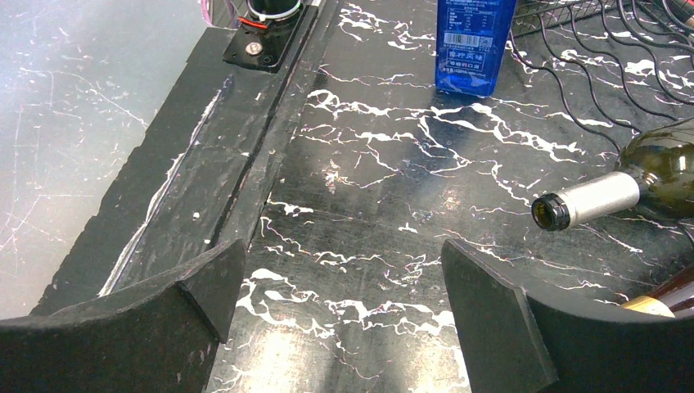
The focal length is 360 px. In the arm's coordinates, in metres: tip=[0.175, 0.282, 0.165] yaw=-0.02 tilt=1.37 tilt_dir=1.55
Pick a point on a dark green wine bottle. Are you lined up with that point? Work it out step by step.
Dark green wine bottle: pixel (649, 182)
Where the gripper would land if lowered straight down: (346, 314)
Error right in the picture ~ 0.224 m
Error up in the picture ~ 0.078 m
Picture right, in the arm's axes = (cos(yaw), sin(yaw)) = (cos(-0.02), sin(-0.02)) = (1.000, -0.020)
Picture up, in the arm's axes = (-sin(yaw), cos(yaw)) = (0.020, 1.000)
Move = error right * picture right + error up * picture up = 0.224 * (1.000, -0.020) + 0.078 * (0.020, 1.000) = (0.226, 0.074) m
Goal = tip + move = (0.175, 0.282) + (0.226, 0.074) = (0.401, 0.356) m
Length of the move = sqrt(0.226**2 + 0.074**2) = 0.238 m
Lined up (within 0.02 m)? 0.238 >= 0.02, so no
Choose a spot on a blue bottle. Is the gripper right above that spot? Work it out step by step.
Blue bottle: pixel (473, 24)
Where the gripper would land if lowered straight down: (346, 314)
Error right in the picture ~ 0.121 m
Error up in the picture ~ 0.242 m
Picture right, in the arm's axes = (cos(yaw), sin(yaw)) = (cos(-0.02), sin(-0.02)) = (1.000, -0.020)
Picture up, in the arm's axes = (-sin(yaw), cos(yaw)) = (0.020, 1.000)
Move = error right * picture right + error up * picture up = 0.121 * (1.000, -0.020) + 0.242 * (0.020, 1.000) = (0.126, 0.240) m
Goal = tip + move = (0.175, 0.282) + (0.126, 0.240) = (0.301, 0.522) m
Length of the move = sqrt(0.126**2 + 0.240**2) = 0.271 m
Lined up (within 0.02 m)? 0.271 >= 0.02, so no
